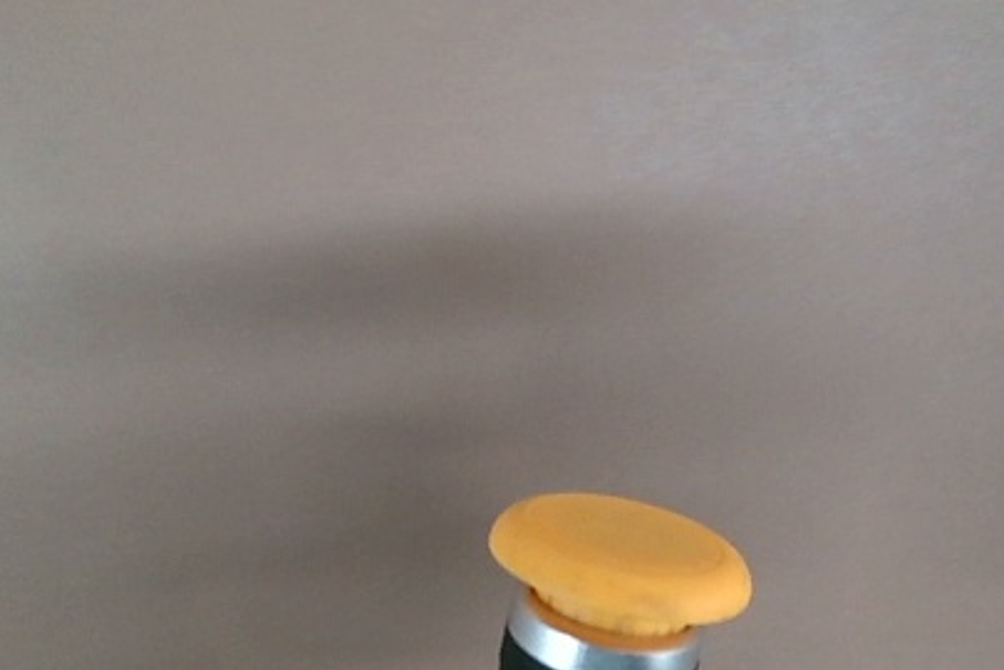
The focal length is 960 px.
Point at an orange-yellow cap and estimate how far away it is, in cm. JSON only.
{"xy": [620, 564], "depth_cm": 14.3}
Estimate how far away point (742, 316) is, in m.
0.309
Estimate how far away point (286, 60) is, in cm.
29.3
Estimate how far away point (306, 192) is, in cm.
30.2
